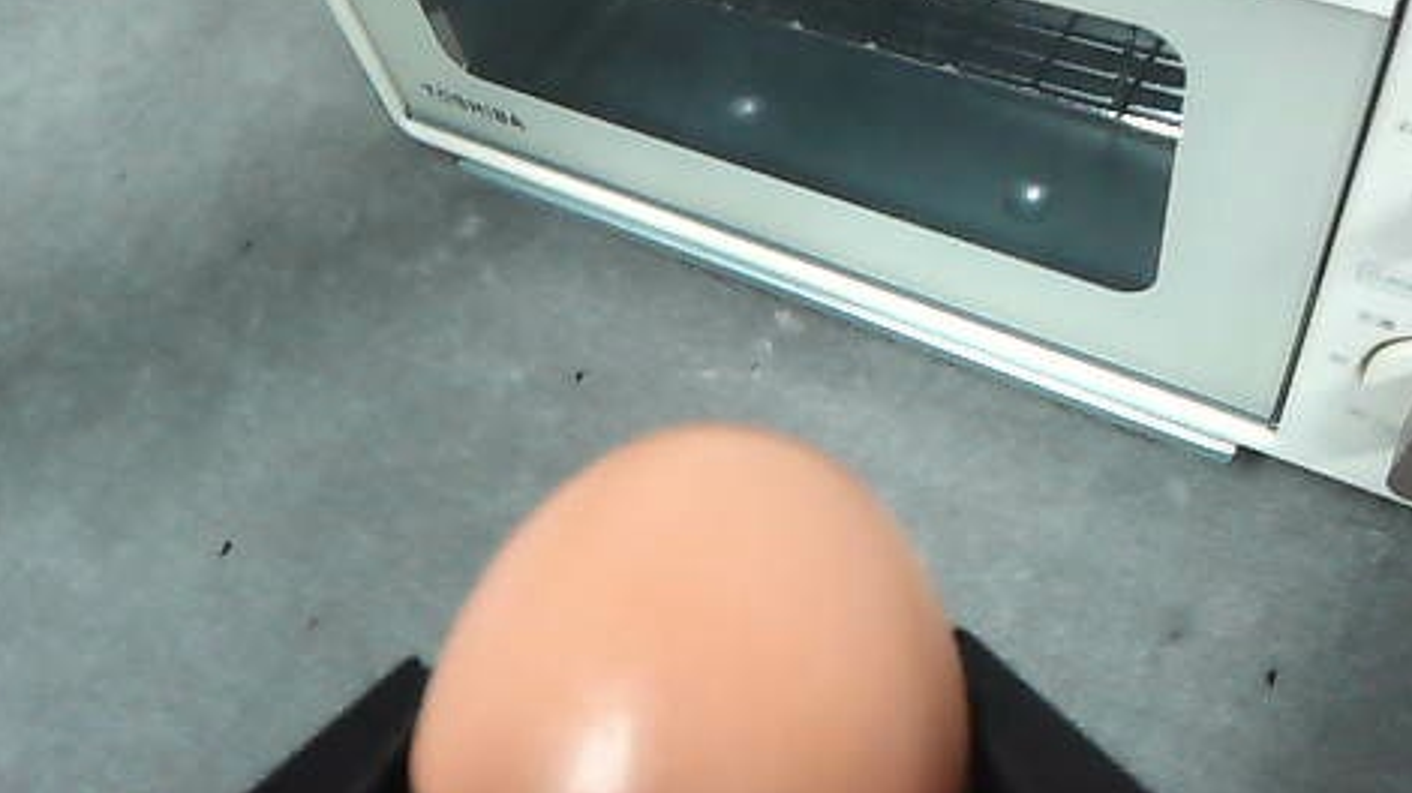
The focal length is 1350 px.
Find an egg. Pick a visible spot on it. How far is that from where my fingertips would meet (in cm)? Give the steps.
Where the fingertips would meet: at (689, 687), depth ≈ 12.3 cm
Egg: at (692, 749), depth ≈ 8.8 cm
Ahead = object depth − fingertip depth = 8.8 − 12.3 = -3.5 cm
Right of the fingertips ≈ 0.0 cm
Down from the fingertips ≈ -0.4 cm
Straight-line distance = √(ahead² + right² + down²) = √((-3.5)² + 0.0² + (-0.4)²) = 3.5 cm
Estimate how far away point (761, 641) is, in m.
0.092
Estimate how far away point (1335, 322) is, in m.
0.292
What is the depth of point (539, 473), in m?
0.416
